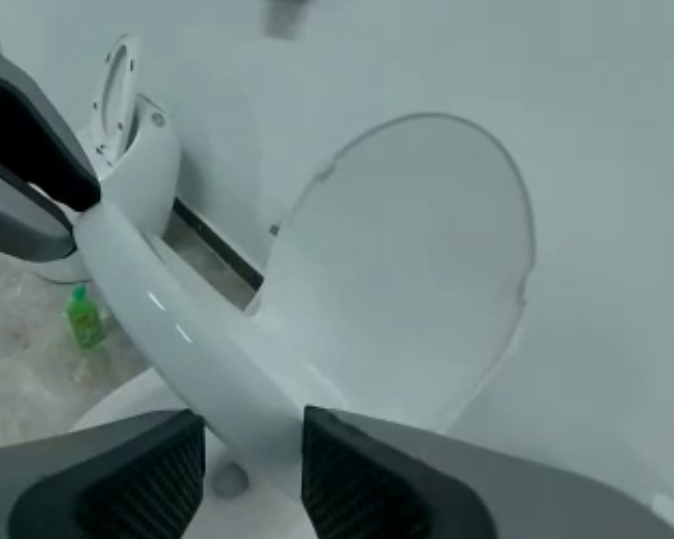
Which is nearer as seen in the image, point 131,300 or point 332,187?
point 131,300

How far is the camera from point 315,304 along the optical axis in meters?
0.505

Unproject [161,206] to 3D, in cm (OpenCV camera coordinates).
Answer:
(-60.0, -22.2, 100.1)

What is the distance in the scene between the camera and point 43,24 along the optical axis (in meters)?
0.808

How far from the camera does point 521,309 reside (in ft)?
1.165

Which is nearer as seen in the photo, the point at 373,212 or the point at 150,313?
the point at 150,313

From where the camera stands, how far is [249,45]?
815mm

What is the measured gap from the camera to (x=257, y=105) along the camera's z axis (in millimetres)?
888

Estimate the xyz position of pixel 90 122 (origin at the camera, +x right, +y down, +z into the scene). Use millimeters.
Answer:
(-870, -548, 896)

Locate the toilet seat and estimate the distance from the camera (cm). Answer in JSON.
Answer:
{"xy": [163, 317], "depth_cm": 10.6}

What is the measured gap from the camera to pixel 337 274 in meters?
0.479

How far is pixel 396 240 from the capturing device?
0.425 metres

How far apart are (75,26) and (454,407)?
185.0 centimetres

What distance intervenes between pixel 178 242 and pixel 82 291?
629 mm

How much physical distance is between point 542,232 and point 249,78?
33.57 inches

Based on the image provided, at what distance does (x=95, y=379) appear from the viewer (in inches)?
28.43

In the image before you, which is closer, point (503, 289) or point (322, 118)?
point (503, 289)

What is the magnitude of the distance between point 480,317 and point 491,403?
1.632 ft
